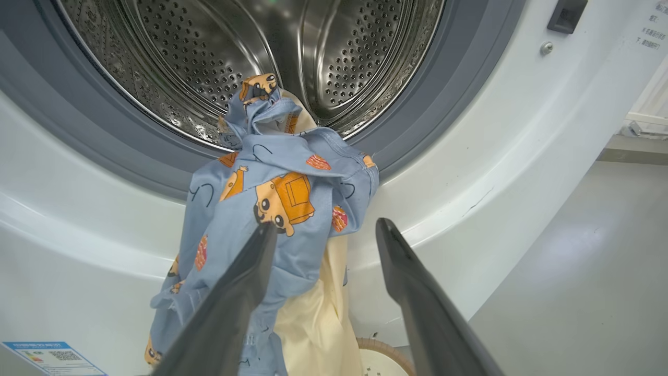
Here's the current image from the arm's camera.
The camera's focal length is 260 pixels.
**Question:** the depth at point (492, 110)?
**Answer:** About 19.5 cm.

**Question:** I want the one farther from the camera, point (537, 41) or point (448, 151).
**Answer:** Point (448, 151).

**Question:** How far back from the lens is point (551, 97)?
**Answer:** About 18.2 cm.

